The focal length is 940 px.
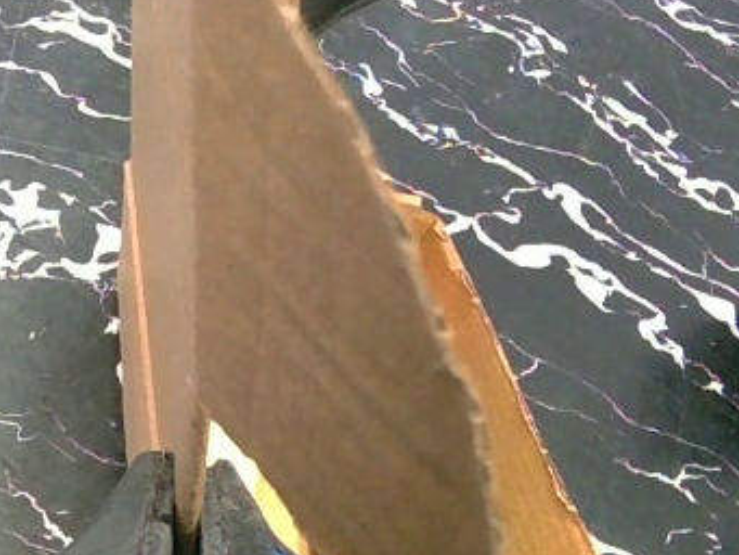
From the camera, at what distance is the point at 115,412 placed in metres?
0.28

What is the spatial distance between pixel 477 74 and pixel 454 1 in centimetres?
5.7

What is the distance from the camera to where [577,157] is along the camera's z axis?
45.9 centimetres

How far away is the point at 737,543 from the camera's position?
346 millimetres

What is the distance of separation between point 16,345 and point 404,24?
0.27 metres

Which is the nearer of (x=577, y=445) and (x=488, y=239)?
(x=577, y=445)

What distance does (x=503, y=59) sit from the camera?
48.8 centimetres

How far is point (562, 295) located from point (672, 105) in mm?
178

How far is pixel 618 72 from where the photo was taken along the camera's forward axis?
52.2 centimetres

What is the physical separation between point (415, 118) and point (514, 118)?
0.180 ft

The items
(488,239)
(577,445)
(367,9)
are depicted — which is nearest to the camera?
(577,445)

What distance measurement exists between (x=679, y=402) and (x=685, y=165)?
0.501 ft

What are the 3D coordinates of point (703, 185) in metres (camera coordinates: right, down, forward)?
(0.155, -0.042, 0.486)

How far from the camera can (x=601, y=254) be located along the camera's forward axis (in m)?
0.42

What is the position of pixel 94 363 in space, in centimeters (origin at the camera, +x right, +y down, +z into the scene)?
(-8.6, 2.6, 28.3)

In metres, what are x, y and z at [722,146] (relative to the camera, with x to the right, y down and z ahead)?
(0.173, -0.064, 0.515)

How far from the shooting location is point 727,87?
1.829ft

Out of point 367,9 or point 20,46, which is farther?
point 367,9

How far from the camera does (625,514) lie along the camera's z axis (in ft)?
1.09

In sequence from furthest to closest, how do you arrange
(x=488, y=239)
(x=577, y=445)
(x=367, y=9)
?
1. (x=367, y=9)
2. (x=488, y=239)
3. (x=577, y=445)

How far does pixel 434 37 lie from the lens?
47.6cm
